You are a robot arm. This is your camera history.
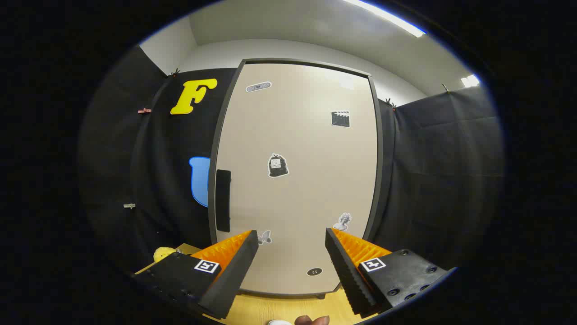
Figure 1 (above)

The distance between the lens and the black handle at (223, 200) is 266 mm.
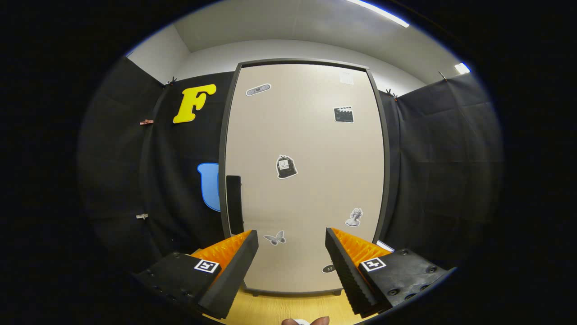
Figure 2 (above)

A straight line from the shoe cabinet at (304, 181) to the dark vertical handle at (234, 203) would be 154 mm long.
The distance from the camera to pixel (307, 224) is 289 mm.
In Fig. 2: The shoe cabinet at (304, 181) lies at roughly 290 mm from the camera.
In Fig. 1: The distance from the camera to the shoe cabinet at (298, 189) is 288 mm.
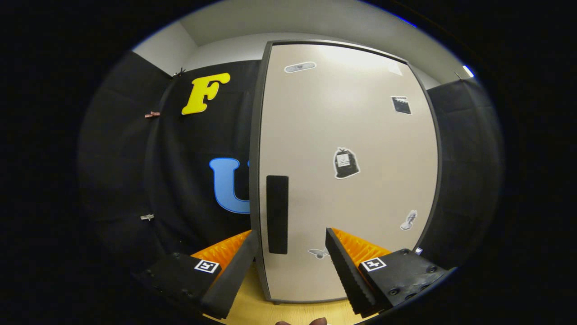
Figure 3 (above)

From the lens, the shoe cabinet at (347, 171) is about 211 mm away.
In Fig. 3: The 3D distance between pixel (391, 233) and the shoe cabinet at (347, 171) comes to 173 mm.
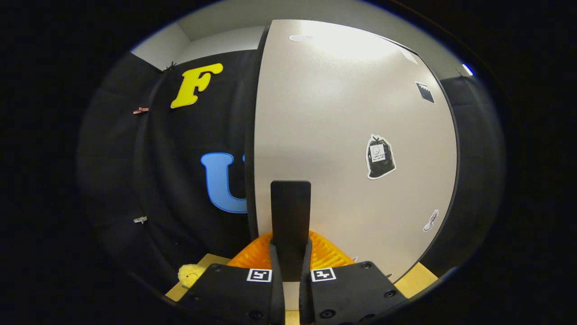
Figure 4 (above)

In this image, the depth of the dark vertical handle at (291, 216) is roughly 110 mm.
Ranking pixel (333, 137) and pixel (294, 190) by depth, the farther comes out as pixel (333, 137).
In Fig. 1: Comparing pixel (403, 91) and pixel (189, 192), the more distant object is pixel (403, 91).
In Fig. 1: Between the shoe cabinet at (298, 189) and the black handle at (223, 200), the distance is 154 mm.
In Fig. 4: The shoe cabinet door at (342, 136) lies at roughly 144 mm from the camera.
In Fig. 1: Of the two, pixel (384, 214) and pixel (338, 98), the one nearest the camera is pixel (338, 98).
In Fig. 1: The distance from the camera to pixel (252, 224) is 280 mm.
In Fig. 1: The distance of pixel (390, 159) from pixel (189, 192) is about 1307 mm.
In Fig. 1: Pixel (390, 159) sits 890 mm from the camera.
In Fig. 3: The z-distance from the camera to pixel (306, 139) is 213 mm.
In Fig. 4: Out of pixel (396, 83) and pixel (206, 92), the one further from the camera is pixel (206, 92).
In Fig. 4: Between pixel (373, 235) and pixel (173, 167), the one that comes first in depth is pixel (373, 235).
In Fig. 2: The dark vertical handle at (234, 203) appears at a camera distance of 284 mm.
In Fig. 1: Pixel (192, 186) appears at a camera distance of 665 mm.
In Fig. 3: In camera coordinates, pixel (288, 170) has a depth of 215 mm.
